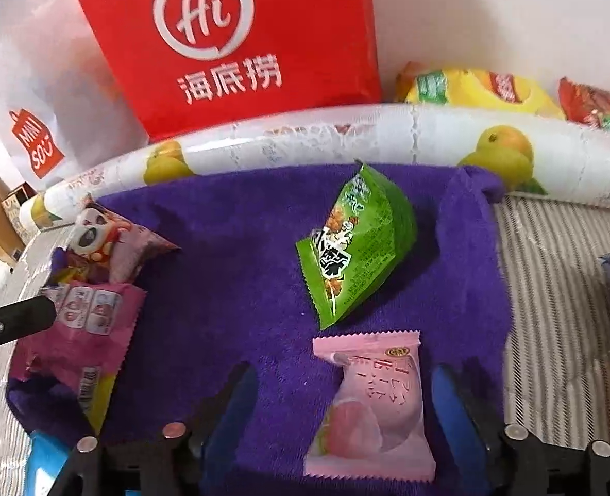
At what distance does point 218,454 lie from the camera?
0.236 ft

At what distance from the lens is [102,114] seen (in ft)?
0.870

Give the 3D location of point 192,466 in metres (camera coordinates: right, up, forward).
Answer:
(-0.031, -0.053, 0.063)

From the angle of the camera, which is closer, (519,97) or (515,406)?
(515,406)

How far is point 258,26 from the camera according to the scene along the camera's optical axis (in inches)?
7.26

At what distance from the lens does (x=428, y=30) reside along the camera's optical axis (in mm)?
254

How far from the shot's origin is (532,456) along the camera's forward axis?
0.050 metres

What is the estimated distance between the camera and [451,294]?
0.147 meters

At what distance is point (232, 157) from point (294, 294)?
109mm

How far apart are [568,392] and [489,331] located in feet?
0.237

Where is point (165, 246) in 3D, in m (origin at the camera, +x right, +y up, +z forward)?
(-0.107, 0.004, 0.228)

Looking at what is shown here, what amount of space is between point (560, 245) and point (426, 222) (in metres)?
0.106

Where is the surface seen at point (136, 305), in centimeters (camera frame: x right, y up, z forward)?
(-11.3, -3.4, 18.6)

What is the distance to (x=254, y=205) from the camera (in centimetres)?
22.8

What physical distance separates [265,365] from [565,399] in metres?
0.169

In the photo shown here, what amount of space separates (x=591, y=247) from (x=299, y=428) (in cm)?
23.4

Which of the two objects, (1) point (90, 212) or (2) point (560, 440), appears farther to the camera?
(1) point (90, 212)

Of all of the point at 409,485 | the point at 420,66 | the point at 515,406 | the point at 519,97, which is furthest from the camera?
the point at 420,66

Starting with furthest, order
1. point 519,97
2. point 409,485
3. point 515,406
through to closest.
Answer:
point 519,97 > point 515,406 > point 409,485

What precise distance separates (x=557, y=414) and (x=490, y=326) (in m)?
0.072

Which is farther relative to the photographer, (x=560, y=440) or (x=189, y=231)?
(x=189, y=231)

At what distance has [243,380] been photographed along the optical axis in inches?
3.94

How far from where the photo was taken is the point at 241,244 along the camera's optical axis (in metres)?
0.224
